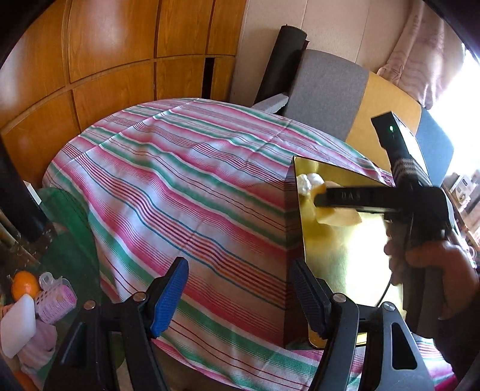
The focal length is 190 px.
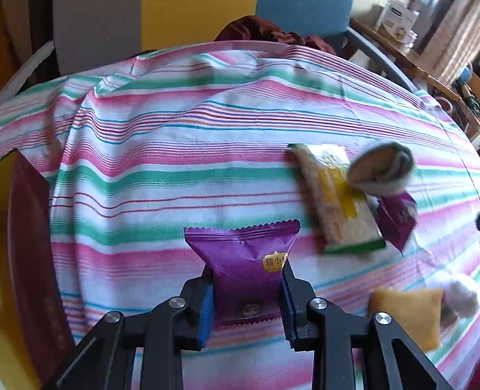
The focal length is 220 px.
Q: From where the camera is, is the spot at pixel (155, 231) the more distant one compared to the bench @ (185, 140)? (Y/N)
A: N
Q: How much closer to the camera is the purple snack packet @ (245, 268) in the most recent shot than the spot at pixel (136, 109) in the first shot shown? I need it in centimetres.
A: 38.6 centimeters
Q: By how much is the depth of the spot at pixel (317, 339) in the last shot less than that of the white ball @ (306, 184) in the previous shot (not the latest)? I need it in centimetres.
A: 20.4 centimeters
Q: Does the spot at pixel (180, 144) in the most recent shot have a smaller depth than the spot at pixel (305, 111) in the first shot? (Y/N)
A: Y
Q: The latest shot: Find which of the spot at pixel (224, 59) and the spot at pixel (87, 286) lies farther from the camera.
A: The spot at pixel (224, 59)
